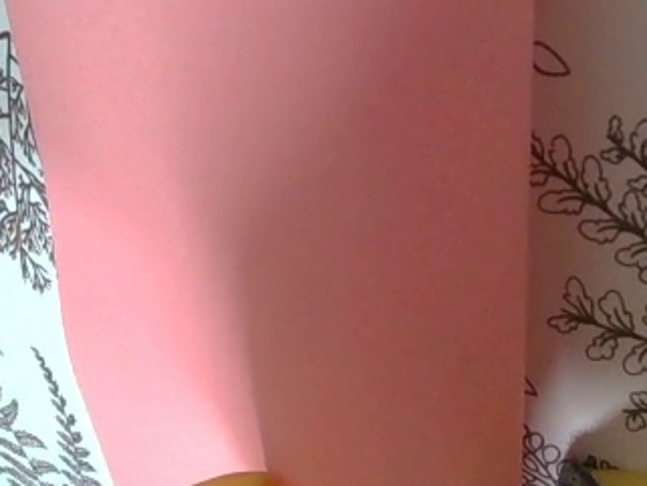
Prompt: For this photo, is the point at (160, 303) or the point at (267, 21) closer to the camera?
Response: the point at (267, 21)

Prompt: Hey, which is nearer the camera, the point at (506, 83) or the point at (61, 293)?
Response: the point at (506, 83)

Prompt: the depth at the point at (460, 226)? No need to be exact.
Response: around 8 centimeters

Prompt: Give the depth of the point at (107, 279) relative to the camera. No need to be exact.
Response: around 12 centimeters

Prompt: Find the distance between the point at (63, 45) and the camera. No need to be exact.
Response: around 10 centimeters

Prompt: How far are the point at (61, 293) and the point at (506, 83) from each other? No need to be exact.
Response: around 10 centimeters

